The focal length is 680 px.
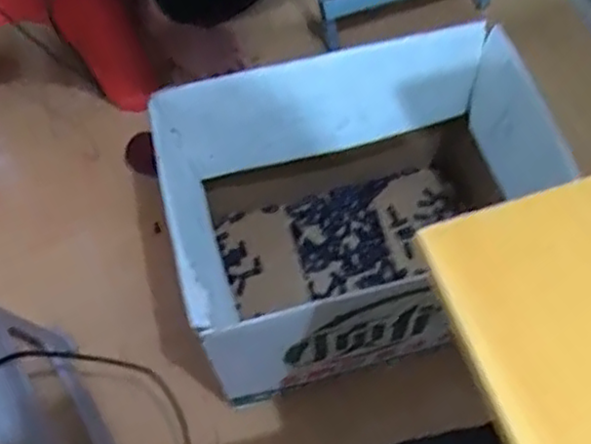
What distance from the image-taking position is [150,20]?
981mm

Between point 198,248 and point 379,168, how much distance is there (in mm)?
312

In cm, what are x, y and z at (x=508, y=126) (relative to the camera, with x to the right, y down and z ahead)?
(24.4, -10.9, 78.4)

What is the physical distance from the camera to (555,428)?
0.33m

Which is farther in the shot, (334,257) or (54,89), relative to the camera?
(54,89)

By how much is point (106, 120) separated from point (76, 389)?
17.91 inches

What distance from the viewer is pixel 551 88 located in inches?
33.73

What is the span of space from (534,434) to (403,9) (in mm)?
928

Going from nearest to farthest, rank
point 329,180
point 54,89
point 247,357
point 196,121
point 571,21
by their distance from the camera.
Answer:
point 247,357 → point 196,121 → point 571,21 → point 329,180 → point 54,89

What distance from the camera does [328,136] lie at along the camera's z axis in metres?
0.83

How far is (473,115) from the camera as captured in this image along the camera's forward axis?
82.2 cm

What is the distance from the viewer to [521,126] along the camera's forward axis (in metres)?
0.77

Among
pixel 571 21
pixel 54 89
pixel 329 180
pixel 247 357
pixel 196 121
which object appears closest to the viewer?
pixel 247 357

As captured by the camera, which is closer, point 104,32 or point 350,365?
point 350,365

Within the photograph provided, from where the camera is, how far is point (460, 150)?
0.95 metres

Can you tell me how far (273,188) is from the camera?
3.126 feet

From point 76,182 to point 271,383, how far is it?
0.44 m

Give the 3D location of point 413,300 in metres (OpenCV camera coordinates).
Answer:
(0.114, 0.075, 0.654)

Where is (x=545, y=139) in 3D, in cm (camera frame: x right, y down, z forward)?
(27.6, -9.1, 75.5)

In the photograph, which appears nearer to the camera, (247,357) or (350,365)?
(247,357)

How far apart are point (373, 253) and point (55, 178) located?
47.1 cm

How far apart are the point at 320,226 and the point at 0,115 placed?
0.53 meters

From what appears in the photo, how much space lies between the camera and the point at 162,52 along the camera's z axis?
1.05 meters
